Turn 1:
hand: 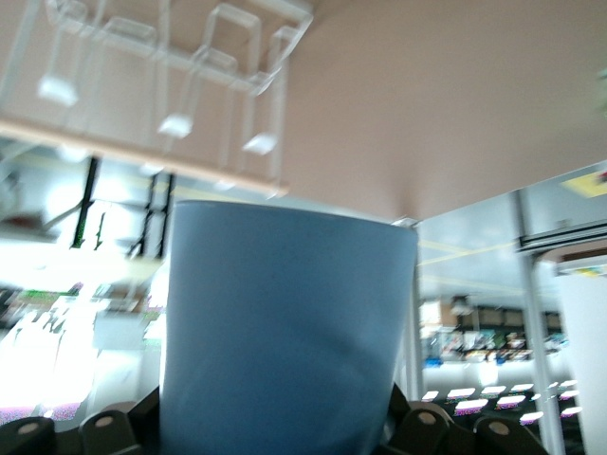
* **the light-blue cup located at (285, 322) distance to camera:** 8.4 centimeters
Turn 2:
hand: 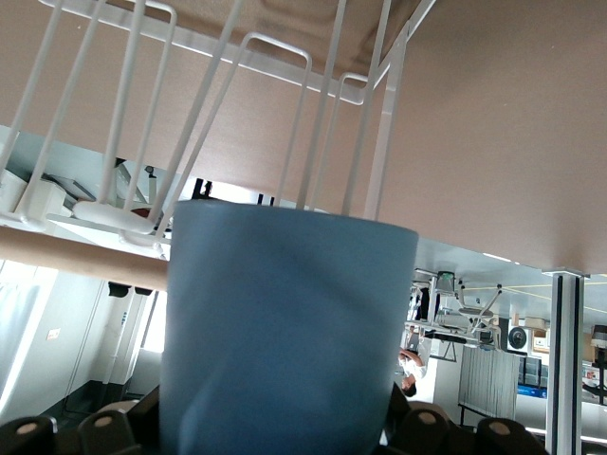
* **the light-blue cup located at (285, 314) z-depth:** 8.2 centimeters
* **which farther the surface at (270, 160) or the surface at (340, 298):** The surface at (270, 160)
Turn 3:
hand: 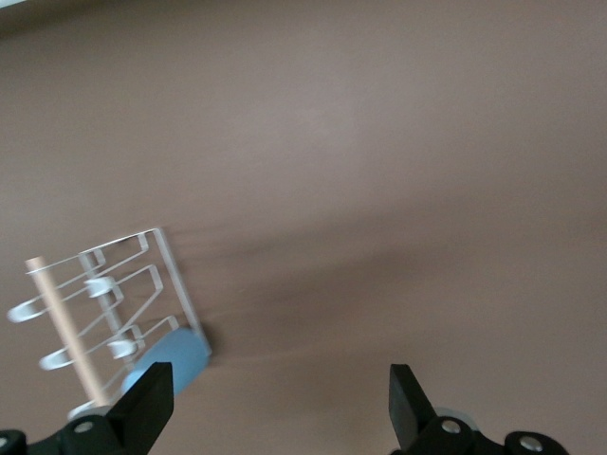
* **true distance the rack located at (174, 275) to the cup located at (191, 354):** 12.5 centimeters
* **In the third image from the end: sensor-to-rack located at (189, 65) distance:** 43.6 centimeters
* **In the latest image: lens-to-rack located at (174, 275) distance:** 57.5 centimeters
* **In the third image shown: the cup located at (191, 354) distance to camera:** 53.4 centimeters
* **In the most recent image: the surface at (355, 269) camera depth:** 55.8 centimeters
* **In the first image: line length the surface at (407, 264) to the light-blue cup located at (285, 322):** 3.7 centimeters
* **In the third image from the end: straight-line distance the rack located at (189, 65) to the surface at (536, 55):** 39.8 centimeters
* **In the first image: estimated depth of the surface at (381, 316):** 9.4 centimeters
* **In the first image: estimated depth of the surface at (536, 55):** 40.7 centimeters
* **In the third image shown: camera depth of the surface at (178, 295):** 58.2 centimeters
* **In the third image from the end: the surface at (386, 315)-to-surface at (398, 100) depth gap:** 39.6 centimeters
